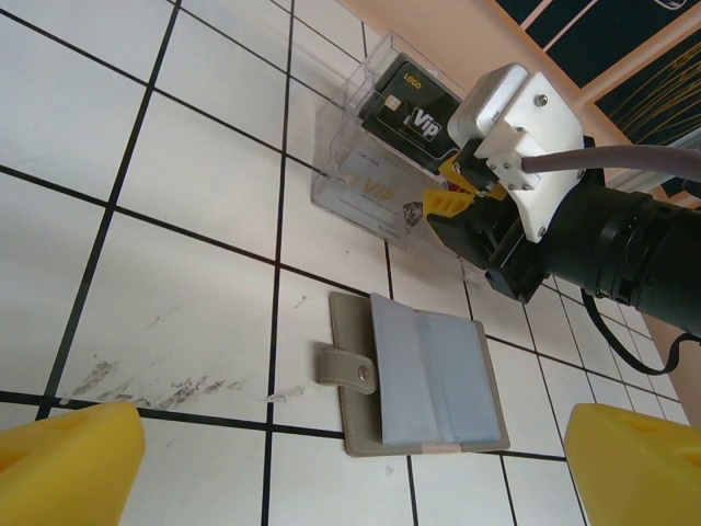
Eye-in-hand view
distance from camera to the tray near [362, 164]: 305 millimetres.
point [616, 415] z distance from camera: 81 millimetres.
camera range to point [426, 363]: 307 millimetres.
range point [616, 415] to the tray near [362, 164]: 248 millimetres.
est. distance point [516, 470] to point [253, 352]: 233 millimetres.
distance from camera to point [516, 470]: 331 millimetres.
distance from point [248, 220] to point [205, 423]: 127 millimetres.
